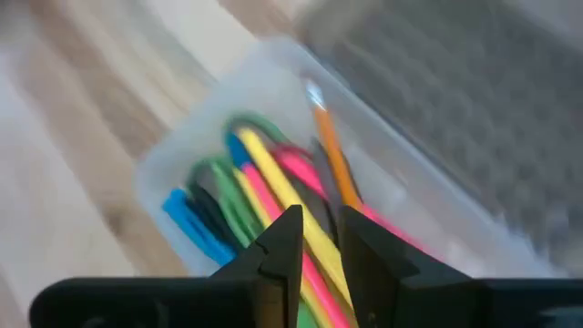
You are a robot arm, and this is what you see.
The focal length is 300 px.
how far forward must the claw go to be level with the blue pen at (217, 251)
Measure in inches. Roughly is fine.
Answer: About 2 inches.
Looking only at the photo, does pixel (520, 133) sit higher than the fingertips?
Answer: Yes.
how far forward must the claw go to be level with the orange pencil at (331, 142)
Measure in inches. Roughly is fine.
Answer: About 3 inches.
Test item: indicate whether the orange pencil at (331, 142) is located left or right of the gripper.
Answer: Right.
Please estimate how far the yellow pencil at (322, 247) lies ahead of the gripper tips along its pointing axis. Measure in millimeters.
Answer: About 37 millimeters.
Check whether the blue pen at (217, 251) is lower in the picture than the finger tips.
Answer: Yes.
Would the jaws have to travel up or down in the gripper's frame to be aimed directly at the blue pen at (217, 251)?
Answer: Down.
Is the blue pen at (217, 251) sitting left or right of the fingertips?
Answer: Left.
